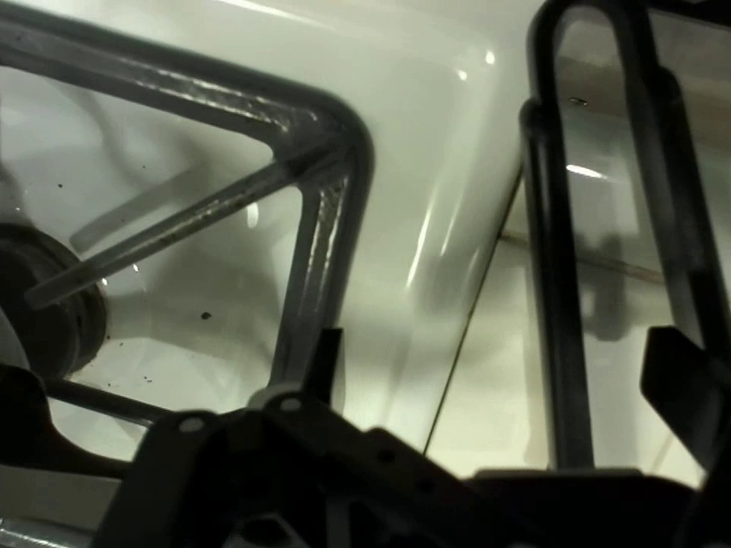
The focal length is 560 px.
Input: Tell me the distance from the camera to the point at (225, 137). Use inches. No need to be exact. Spell it out.
Output: eight inches
Input: Tell me the distance from the camera to the point at (531, 258). Use inches. No need to be exact. Spell it out.
Output: six inches
Input: Tell me the distance from the camera to the point at (349, 123). Use inches. No need to be exact. Spell it out.
Output: seven inches
Input: Tell me the distance from the camera to the point at (693, 174). Use inches. No need to be exact. Spell it out.
Output: six inches
Input: Tell me the distance from the camera to the point at (93, 379). Use inches. No need to be exact. Spell it out.
Output: ten inches
Input: Tell me the distance from the camera to the stove grate at (329, 251). Use inches. No need to be exact. Spell it out.
Output: seven inches
Input: Give the depth of the point at (395, 291) relative to the camera. Use inches. No need to be exact. Spell it out.
Output: eight inches
Input: Using depth, how far is the point at (395, 291) from the stove grate at (329, 251)? Use inches. No need to be exact. Spell it out.
Output: one inch
